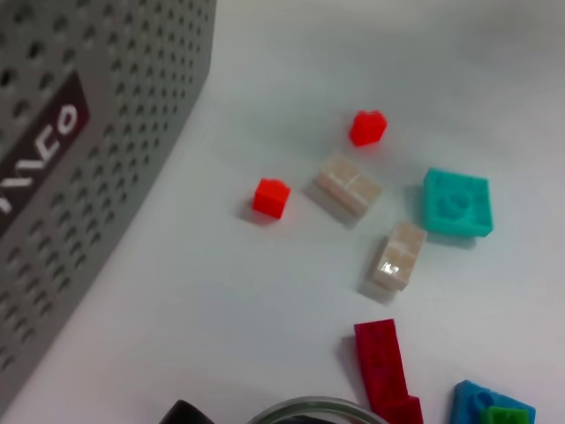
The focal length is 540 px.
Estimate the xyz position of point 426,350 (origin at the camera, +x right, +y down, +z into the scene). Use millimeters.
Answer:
(67, 61, 243)

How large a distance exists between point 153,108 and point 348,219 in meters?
0.113

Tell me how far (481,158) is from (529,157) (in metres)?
0.030

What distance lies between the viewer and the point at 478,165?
12.08 inches

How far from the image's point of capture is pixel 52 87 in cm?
14.0

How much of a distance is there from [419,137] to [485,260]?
3.19 inches

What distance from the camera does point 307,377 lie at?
22.9 cm

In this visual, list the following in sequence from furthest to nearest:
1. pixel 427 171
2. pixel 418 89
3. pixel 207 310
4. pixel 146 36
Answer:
pixel 418 89 → pixel 427 171 → pixel 207 310 → pixel 146 36

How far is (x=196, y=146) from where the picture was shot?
28.5 centimetres

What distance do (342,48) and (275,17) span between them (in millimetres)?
48

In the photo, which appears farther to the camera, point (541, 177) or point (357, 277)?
point (541, 177)

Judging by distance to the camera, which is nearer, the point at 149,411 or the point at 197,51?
the point at 149,411

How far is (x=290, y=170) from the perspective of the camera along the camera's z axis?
0.938ft

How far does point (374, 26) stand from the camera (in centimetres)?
35.8

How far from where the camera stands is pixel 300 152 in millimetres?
293

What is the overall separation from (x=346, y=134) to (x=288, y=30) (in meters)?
0.088

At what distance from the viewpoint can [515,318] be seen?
25.9cm

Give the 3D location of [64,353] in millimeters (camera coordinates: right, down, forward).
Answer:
(-86, 56, 220)

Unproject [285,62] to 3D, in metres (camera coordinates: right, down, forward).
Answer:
(0.005, -0.093, 0.328)

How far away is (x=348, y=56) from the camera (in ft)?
1.114

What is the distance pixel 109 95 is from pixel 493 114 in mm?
244

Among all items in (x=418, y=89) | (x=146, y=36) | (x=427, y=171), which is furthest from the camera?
(x=418, y=89)

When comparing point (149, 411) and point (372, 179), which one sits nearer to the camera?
point (149, 411)
